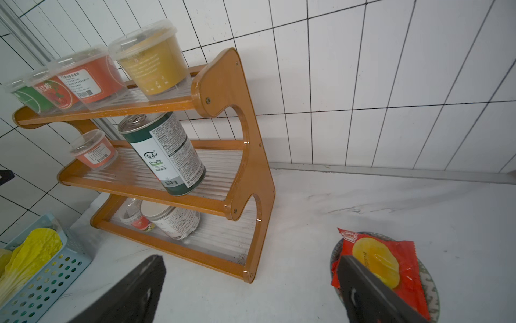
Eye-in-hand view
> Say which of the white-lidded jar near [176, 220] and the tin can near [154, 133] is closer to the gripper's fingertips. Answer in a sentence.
The tin can sits closer.
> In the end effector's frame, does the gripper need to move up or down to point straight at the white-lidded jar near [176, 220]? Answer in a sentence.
Go down.
